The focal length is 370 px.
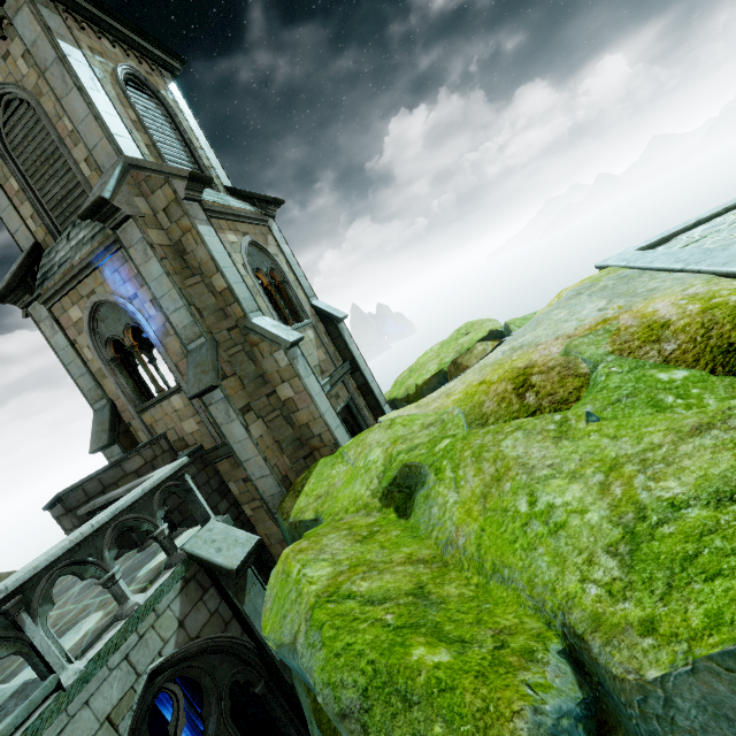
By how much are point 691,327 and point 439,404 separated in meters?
3.88

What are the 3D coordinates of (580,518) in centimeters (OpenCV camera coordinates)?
(174, 123, 303)

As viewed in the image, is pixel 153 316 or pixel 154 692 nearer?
pixel 154 692

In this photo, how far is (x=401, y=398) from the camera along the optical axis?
15.7 m

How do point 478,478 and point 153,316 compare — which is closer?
point 478,478

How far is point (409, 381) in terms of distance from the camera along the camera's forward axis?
15875mm

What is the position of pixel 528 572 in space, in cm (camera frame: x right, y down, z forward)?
(134, 171, 307)

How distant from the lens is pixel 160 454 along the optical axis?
9.20 metres

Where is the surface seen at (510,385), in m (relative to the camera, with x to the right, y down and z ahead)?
(2.23, 0.28, 5.77)

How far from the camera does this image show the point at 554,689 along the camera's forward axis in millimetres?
2324

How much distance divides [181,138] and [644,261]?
13.8 m

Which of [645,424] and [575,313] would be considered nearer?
[645,424]

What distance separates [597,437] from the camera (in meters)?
3.64

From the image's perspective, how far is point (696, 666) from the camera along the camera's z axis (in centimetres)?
198

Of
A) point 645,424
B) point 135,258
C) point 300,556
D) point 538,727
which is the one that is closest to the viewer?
point 538,727

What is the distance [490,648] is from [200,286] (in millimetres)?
9625

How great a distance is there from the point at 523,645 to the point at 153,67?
57.8ft

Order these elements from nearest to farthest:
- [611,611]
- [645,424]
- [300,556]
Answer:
[611,611] → [645,424] → [300,556]

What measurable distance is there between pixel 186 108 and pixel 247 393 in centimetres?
1103

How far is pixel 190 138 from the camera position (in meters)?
12.3

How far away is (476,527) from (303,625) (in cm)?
200

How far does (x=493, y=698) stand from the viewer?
87.5 inches

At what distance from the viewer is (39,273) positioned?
10.5m
